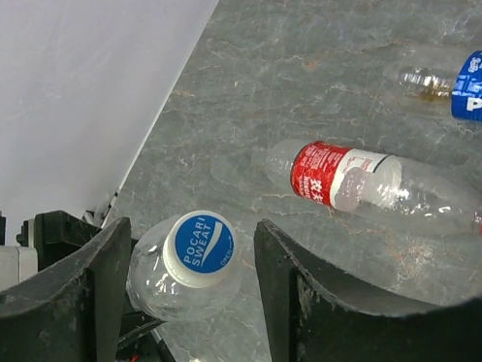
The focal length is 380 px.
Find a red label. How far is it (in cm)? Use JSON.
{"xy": [316, 164], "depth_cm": 37.6}
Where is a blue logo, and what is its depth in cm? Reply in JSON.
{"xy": [204, 240], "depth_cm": 15.8}
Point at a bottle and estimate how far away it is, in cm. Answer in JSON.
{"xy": [402, 193], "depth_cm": 32.3}
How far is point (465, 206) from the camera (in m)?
0.295
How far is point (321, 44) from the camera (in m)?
0.482
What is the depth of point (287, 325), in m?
0.098
